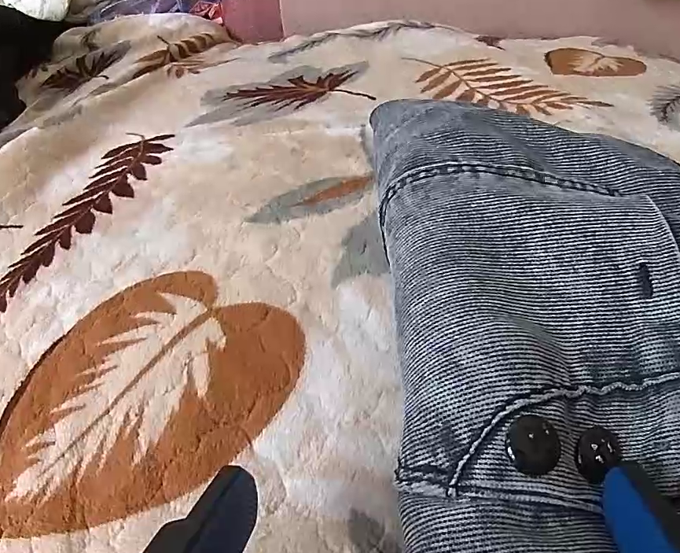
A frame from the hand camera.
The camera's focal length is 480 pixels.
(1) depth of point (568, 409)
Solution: roughly 10.3 cm
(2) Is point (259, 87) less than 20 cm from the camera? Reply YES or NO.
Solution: NO
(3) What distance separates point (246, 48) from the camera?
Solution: roughly 53.6 cm
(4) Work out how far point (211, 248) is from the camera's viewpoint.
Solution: roughly 23.0 cm
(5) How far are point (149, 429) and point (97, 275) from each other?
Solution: roughly 10.6 cm
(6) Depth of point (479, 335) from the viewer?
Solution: roughly 12.0 cm
